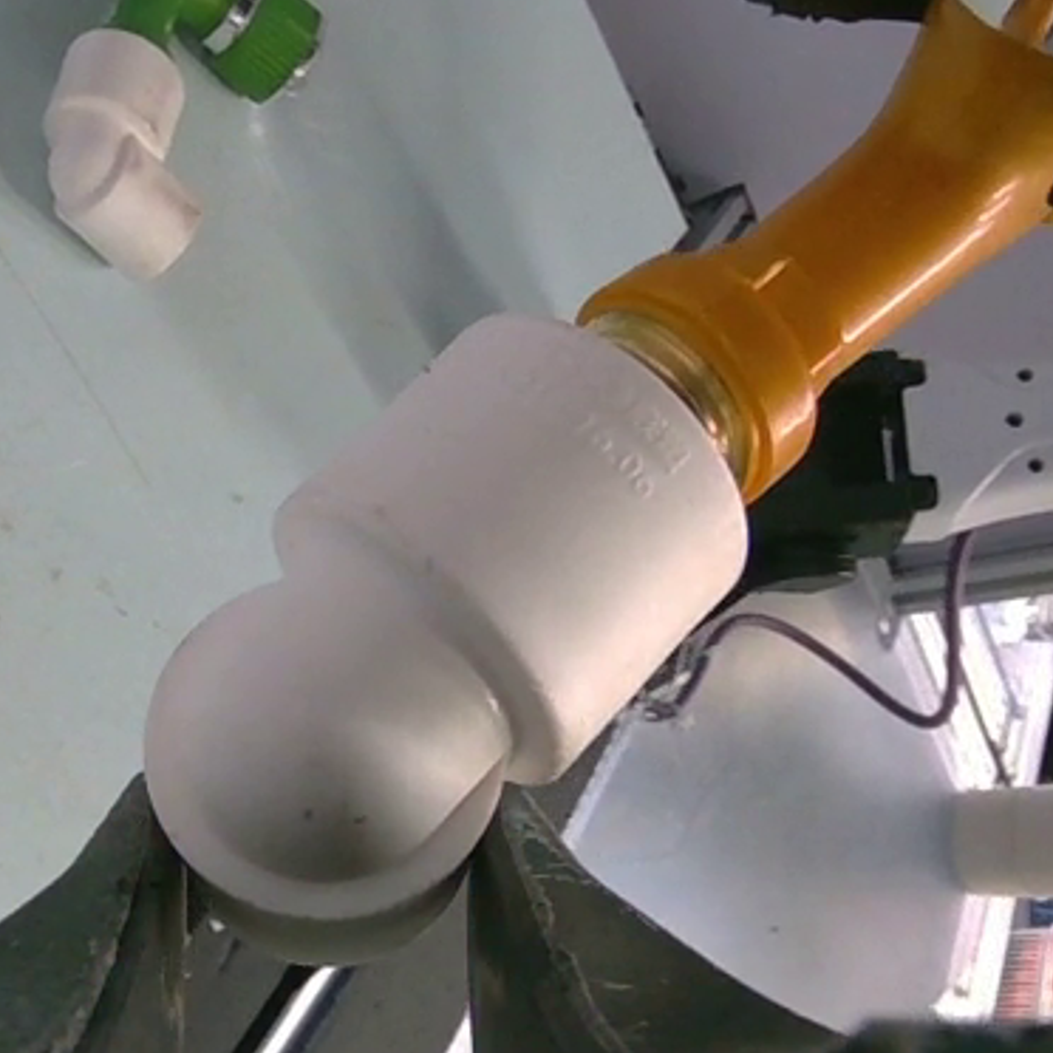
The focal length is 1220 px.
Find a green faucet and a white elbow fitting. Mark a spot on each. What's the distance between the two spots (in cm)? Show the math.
Green faucet: at (273, 52), depth ≈ 41.7 cm
White elbow fitting: at (513, 533), depth ≈ 10.3 cm
Gap in the image plane ≈ 20.0 cm
Depth gap = 41.7 - 10.3 = 31.4 cm
Total distance = √(gap in the image plane² + depth gap²) = √(20.0² + 31.4²) = 37.2 cm
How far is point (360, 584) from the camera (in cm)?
10.4
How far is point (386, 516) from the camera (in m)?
0.103
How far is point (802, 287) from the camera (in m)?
0.125
